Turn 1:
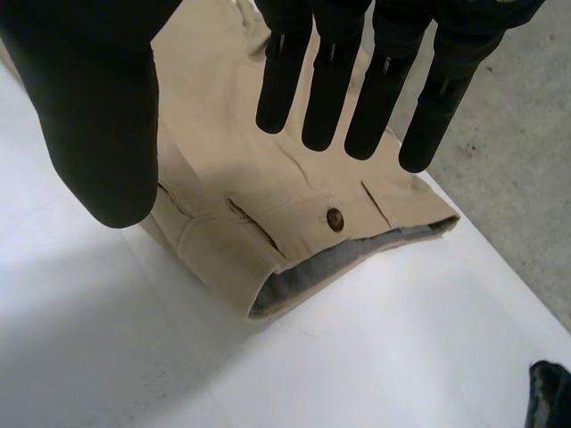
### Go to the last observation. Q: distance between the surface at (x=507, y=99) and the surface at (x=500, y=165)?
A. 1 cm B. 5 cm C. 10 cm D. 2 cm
C

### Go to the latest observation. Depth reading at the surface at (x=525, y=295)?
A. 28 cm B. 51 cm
B

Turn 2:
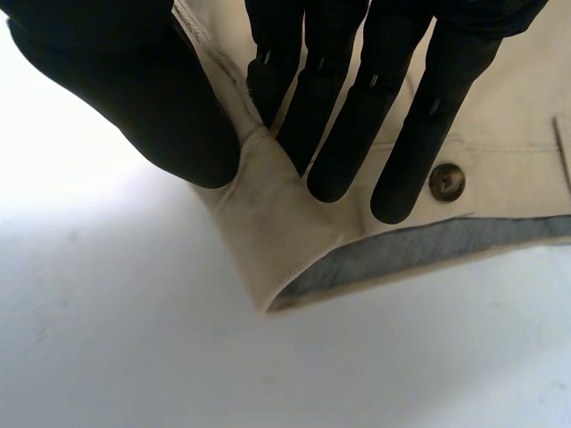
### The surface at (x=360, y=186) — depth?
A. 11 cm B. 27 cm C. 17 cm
C

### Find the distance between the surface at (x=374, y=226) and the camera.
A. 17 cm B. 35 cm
A

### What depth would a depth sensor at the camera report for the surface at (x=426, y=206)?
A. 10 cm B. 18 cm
B

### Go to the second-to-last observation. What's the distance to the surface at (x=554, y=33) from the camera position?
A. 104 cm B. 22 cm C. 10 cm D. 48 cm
D

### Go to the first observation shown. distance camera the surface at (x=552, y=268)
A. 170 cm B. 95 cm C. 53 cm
C

